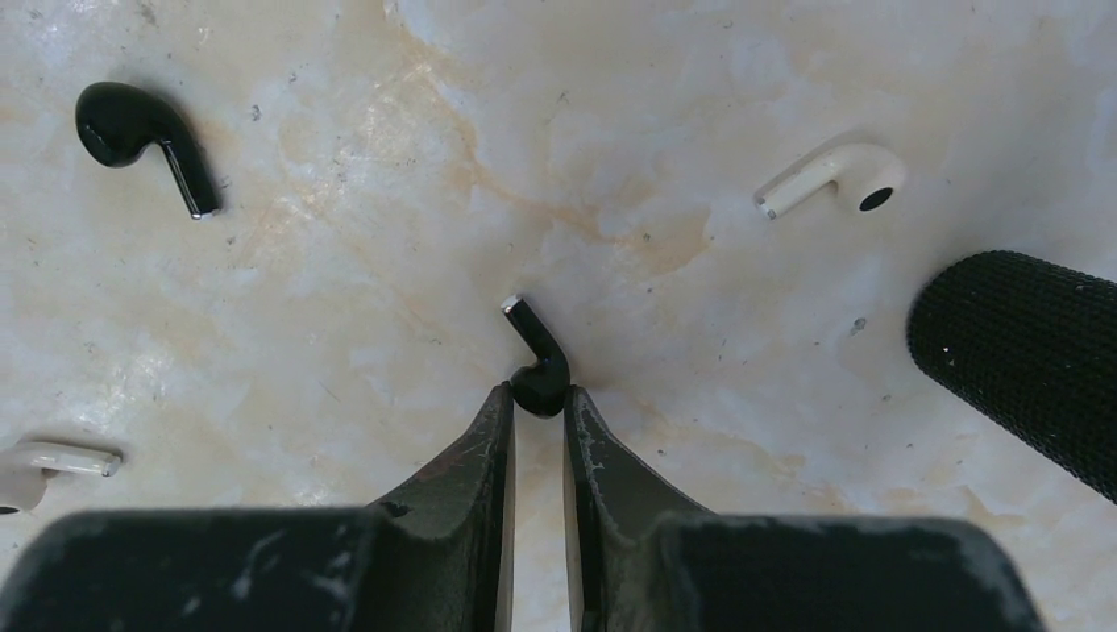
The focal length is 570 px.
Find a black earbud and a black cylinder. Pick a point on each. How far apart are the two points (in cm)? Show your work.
Black earbud: pixel (540, 381), depth ≈ 14.8 cm
Black cylinder: pixel (1013, 316), depth ≈ 12.6 cm
Gap across the image ≈ 10.8 cm
Depth gap = 14.8 - 12.6 = 2.2 cm
Distance = sqrt(gap across the image^2 + depth gap^2) = sqrt(10.8^2 + 2.2^2) = 11.0 cm
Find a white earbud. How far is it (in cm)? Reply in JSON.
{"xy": [863, 167], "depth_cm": 13.0}
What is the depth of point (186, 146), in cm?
12.5
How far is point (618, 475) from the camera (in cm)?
8.7
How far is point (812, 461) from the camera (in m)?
0.168
